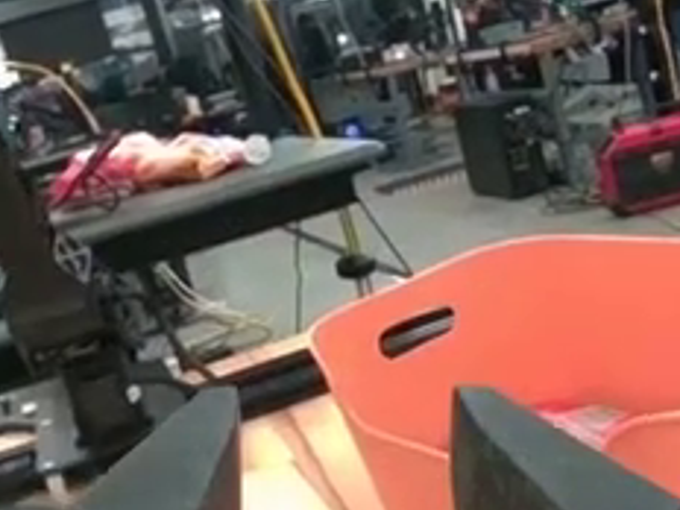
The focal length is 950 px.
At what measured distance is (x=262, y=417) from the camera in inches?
28.11

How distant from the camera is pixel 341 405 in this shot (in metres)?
0.511

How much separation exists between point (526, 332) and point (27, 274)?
0.353 meters

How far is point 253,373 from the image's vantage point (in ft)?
2.520

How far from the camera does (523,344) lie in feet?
2.029

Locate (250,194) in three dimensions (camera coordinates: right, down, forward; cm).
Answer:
(-10.2, -6.7, 107.0)

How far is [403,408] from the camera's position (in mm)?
585

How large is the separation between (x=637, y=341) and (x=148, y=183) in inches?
30.65

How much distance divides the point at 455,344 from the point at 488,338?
24 millimetres

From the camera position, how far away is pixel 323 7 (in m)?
5.101

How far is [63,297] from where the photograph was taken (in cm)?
69.4

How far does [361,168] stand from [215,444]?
1033 millimetres

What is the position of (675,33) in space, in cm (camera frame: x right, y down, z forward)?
(149.2, -98.9, 437.1)

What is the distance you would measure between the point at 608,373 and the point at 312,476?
0.193 m

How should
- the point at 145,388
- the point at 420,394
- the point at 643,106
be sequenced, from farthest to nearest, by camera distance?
1. the point at 643,106
2. the point at 145,388
3. the point at 420,394

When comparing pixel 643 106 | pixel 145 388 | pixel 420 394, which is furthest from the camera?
pixel 643 106

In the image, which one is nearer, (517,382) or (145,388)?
(517,382)

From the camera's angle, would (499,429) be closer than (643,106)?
Yes

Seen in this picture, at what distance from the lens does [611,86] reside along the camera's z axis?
4454 mm

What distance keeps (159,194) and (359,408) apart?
2.135ft

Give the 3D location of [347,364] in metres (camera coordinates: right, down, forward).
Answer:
(0.003, 0.065, 0.568)

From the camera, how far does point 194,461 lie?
83mm
